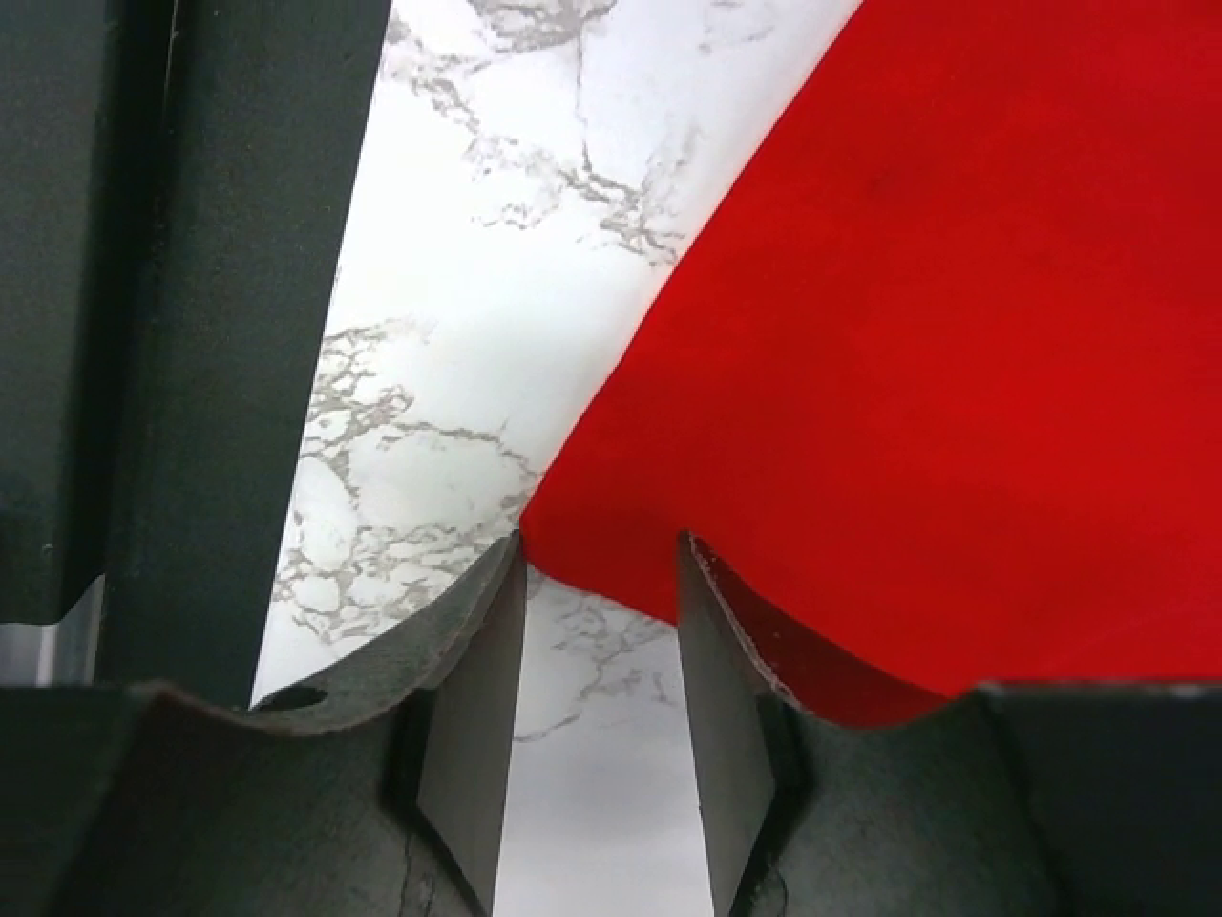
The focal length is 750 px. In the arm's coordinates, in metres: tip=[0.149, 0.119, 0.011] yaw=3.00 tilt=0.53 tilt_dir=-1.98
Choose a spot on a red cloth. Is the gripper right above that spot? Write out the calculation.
Red cloth: at (919, 383)
Spot straight below the gripper: (594, 553)
Offset right in the image ~ 0.064 m
Offset up in the image ~ 0.033 m
Image right, in the arm's axes = (cos(yaw), sin(yaw)) = (cos(3.00), sin(3.00)) = (-0.990, 0.141)
Image up, in the arm's axes = (-sin(yaw), cos(yaw)) = (-0.141, -0.990)
Move = offset right * image right + offset up * image up = 0.064 * (-0.990, 0.141) + 0.033 * (-0.141, -0.990) = (-0.068, -0.024) m
Target = tip + move = (0.149, 0.119) + (-0.068, -0.024) = (0.081, 0.095) m
Distance to move = sqrt((-0.068)**2 + (-0.024)**2) = 0.072 m
Lined up (within 0.02 m)? 0.072 >= 0.02, so no
